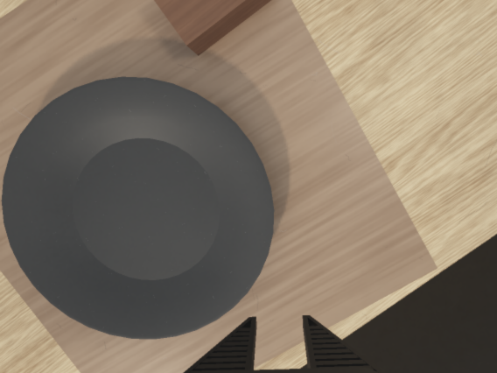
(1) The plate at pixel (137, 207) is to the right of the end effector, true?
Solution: No
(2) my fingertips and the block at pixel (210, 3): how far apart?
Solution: The gap is 8.0in.
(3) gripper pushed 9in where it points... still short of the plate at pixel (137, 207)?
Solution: No
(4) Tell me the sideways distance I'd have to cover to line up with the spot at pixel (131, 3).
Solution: Roughly 4.4in left for the spot at pixel (131, 3).
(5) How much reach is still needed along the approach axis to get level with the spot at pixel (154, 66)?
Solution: Roughly 5.2in ahead of the tips.
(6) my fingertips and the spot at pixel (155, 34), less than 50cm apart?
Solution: Yes
